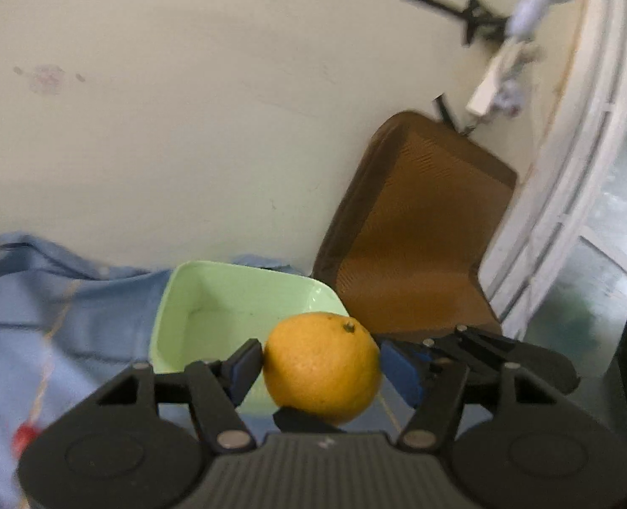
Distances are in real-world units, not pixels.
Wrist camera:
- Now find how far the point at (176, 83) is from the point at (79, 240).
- ~189 millimeters
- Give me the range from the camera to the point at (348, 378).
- ~125 millimeters
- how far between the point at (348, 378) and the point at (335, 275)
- ~279 millimeters
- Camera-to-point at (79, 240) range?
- ~269 millimeters
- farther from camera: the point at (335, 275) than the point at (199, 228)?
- yes
